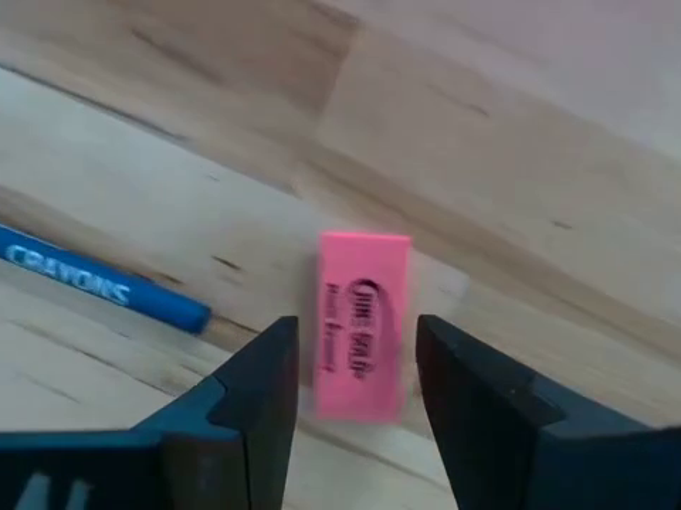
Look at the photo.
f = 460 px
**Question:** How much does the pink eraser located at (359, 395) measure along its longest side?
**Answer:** I make the pink eraser located at (359, 395) about 4.5 centimeters.

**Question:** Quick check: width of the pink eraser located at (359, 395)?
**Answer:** About 1.9 centimeters.

